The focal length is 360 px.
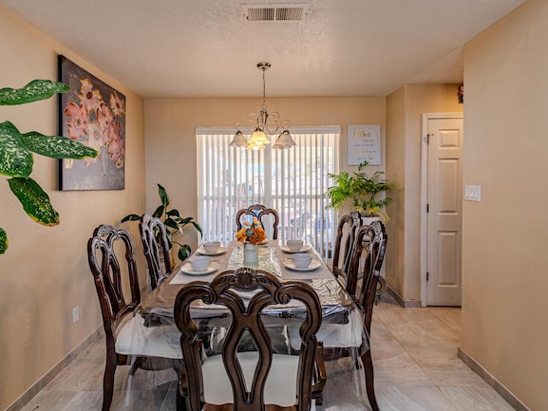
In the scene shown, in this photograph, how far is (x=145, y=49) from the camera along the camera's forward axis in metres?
2.86

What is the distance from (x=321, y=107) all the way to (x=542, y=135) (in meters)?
2.81

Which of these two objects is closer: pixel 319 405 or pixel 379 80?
pixel 319 405

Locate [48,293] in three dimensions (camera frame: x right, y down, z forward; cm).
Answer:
(-162, 63, 256)

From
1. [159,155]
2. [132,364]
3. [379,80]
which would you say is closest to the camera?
[132,364]

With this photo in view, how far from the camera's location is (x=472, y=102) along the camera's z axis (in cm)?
275

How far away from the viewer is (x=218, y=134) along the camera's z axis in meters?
4.54

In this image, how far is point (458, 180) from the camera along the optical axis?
396 centimetres

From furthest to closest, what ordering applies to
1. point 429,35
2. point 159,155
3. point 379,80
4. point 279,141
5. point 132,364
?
point 159,155 → point 379,80 → point 279,141 → point 429,35 → point 132,364

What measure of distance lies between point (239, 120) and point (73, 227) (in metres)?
2.40

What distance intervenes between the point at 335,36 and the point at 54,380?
3.19 meters

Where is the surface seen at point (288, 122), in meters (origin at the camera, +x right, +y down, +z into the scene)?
(0.18, -1.04, 4.55)

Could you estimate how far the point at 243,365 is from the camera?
5.53ft

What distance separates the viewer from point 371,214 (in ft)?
13.8

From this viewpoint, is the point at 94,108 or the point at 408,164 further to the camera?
the point at 408,164

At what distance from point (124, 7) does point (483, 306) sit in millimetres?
3110

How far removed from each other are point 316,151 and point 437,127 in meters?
1.42

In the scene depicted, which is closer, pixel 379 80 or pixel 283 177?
pixel 379 80

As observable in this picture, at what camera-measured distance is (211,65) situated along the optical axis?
3260mm

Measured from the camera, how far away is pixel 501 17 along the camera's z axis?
238 cm

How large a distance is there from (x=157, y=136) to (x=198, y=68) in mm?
1504

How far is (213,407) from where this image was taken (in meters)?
1.49

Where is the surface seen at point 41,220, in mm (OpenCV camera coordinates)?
(-861, 56, 1317)
